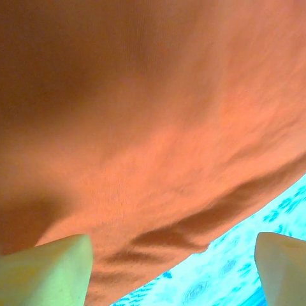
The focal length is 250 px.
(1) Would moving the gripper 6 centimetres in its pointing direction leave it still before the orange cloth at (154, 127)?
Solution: No.
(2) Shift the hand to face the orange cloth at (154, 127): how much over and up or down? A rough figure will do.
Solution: Left 1 centimetre, up 4 centimetres.
